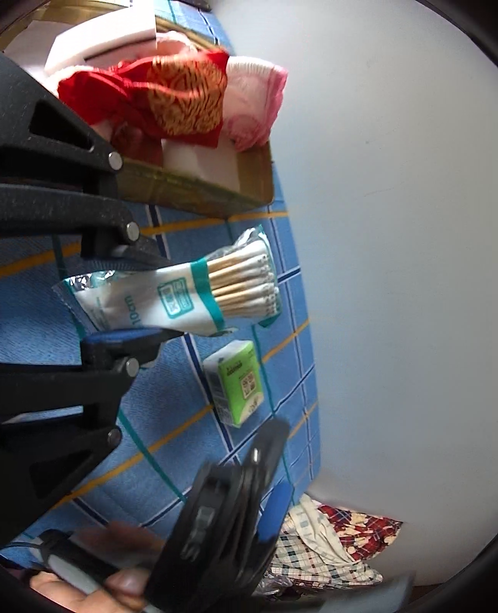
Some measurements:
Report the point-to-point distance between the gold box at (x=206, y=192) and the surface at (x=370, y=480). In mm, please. Approx. 577 millimeters.
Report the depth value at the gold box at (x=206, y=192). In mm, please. Approx. 150 millimeters.
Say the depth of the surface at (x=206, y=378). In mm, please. Approx. 191 millimeters.
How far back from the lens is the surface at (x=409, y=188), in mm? Approx. 190 millimeters.
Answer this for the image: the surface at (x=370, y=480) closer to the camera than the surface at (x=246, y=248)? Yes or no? No.
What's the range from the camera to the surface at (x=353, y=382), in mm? Approx. 316 millimeters.
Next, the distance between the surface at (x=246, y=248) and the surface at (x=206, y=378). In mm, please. Approx. 125 millimeters.
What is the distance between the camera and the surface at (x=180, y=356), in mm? Approx. 177 millimeters.
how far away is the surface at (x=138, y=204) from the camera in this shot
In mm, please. Approx. 152 millimeters.
